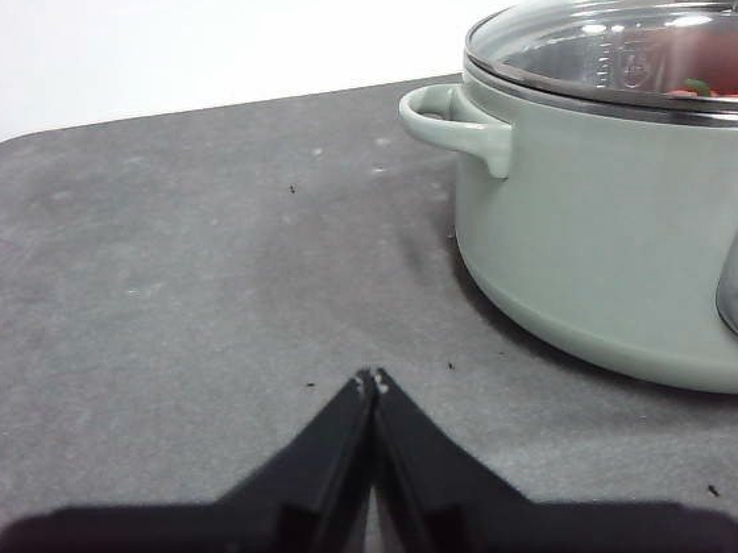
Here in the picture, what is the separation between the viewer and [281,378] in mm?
318

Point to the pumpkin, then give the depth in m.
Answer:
(717, 80), 0.310 m

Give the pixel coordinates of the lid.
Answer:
(651,50)

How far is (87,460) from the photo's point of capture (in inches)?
11.20

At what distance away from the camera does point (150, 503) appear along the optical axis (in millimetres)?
261

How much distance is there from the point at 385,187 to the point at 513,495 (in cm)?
43.2

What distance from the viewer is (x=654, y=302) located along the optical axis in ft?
0.795

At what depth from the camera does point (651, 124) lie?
0.211 m

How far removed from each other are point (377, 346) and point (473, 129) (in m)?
0.132

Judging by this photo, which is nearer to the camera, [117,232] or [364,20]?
[117,232]

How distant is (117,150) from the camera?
2.128ft

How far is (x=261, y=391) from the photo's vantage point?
312mm

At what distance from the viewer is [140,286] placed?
16.13 inches

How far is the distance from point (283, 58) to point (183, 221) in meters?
0.347

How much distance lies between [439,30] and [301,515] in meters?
0.778

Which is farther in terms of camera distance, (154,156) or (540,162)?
(154,156)

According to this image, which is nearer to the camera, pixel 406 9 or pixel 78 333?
pixel 78 333

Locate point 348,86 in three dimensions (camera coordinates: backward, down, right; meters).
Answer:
(-0.776, -0.248, -0.027)

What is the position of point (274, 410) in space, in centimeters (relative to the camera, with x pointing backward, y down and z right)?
(-30.0, 6.7, -4.7)
